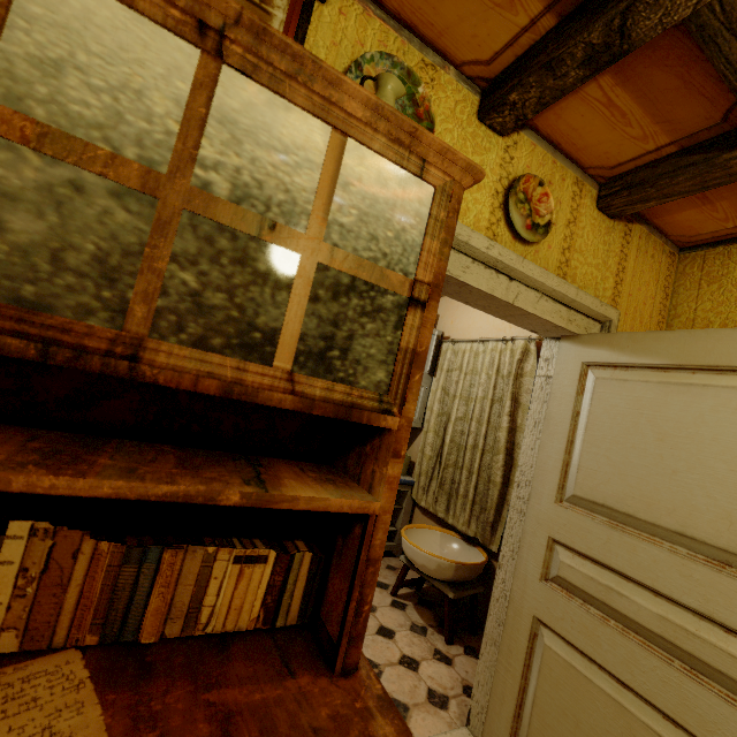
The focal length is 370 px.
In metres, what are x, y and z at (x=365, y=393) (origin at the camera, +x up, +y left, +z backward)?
(-0.06, 0.01, -0.82)

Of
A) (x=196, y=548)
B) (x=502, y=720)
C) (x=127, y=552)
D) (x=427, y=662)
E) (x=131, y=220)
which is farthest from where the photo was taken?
(x=427, y=662)

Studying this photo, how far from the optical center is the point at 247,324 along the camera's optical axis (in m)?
0.71

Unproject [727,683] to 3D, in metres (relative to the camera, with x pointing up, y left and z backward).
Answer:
(-0.99, -1.12, -1.15)

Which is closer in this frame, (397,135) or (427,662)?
(397,135)

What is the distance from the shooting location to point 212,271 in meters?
0.68

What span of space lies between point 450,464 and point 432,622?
125 cm

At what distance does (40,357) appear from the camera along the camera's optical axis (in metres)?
0.57

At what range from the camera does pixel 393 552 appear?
12.5ft

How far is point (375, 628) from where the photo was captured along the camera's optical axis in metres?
2.60

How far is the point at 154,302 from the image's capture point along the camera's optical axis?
2.08 feet

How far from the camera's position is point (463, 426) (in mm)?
3479

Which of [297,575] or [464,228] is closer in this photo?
[297,575]

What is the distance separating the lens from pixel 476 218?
1.55 meters

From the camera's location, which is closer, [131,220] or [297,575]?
[131,220]

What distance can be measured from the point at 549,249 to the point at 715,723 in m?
1.80

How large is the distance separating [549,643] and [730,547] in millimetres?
846

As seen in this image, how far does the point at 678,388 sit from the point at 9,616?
2.06m

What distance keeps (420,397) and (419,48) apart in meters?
3.12

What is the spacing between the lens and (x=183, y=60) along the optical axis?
64 centimetres

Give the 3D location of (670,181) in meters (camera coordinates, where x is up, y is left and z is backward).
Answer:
(0.83, -1.33, -1.63)

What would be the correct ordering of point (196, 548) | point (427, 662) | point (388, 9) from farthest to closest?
point (427, 662), point (388, 9), point (196, 548)

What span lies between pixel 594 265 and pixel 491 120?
93 cm
